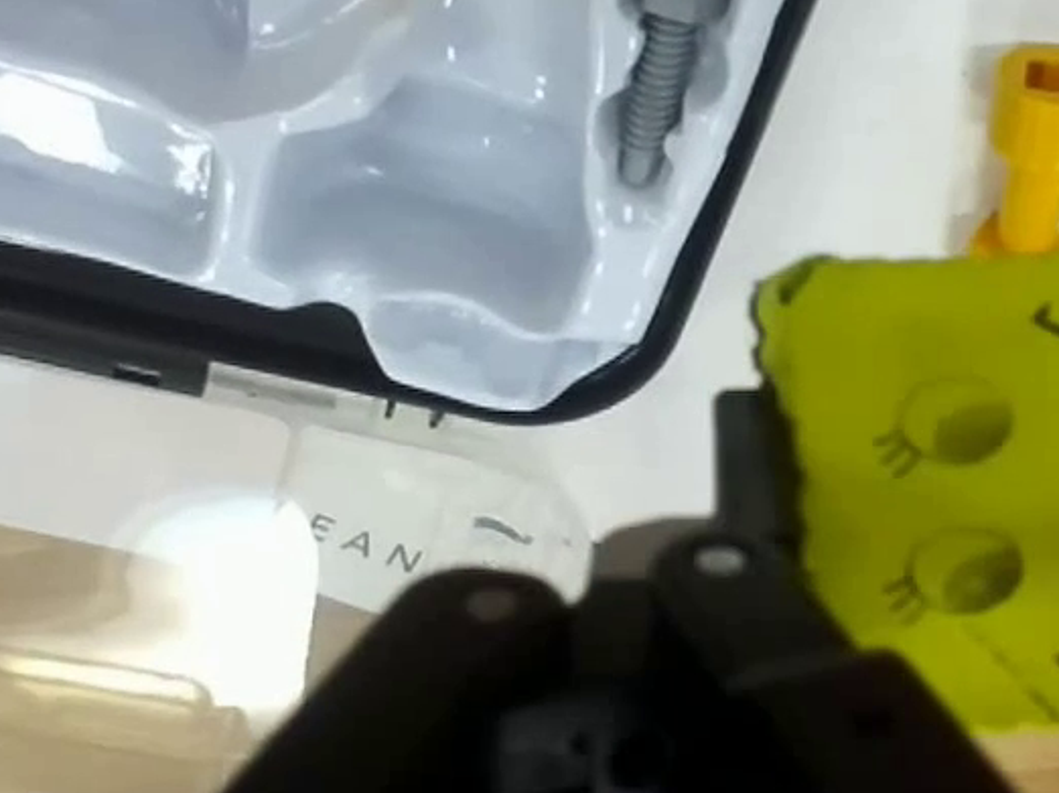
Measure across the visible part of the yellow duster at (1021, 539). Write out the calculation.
True size ≈ 4.9 cm
Edges: (999, 255), (1036, 729)
Size in the image = √((1036 - 999)² + (729 - 255)²) = 475 px
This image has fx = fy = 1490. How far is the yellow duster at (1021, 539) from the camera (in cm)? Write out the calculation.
Depth = focal length · true size / size in the image = 1490 · 4.9 / 475 = 15.4 cm
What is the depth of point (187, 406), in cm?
42.2
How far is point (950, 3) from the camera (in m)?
0.36
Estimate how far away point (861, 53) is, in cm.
36.2
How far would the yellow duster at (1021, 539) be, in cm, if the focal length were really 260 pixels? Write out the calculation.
Depth = focal length · true size / size in the image = 260 · 4.9 / 475 = 2.7 cm
